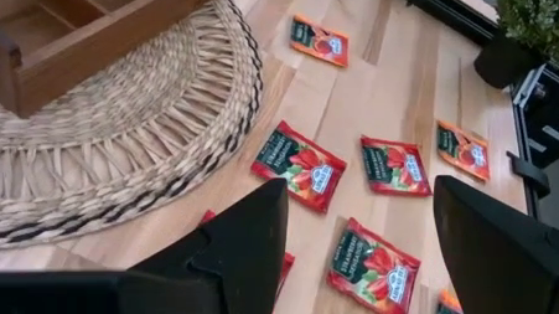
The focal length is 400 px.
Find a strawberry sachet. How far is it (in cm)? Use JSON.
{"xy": [372, 271], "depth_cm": 33.1}
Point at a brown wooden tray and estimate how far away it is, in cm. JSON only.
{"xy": [40, 19], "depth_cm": 31.5}
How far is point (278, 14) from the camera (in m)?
0.486
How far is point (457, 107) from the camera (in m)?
0.547
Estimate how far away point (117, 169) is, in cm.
28.6
